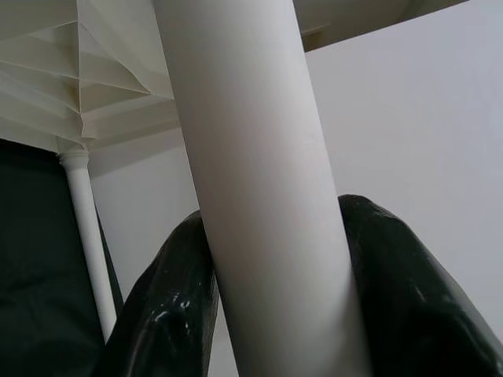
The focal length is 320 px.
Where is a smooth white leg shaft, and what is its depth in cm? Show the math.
Pixel: (238, 68)
Opposite edges: (199, 202), (330, 172)
Size in pixels = √((330 − 199)² + (202 − 172)²) = 134 px
Actual size ≈ 3.0 cm
Depth = focal length × actual size ÷ size in pixels = 320 × 3.0 ÷ 134 = 7.2 cm
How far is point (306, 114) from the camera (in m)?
0.070
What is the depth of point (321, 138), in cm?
7.5
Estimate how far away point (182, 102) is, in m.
0.071
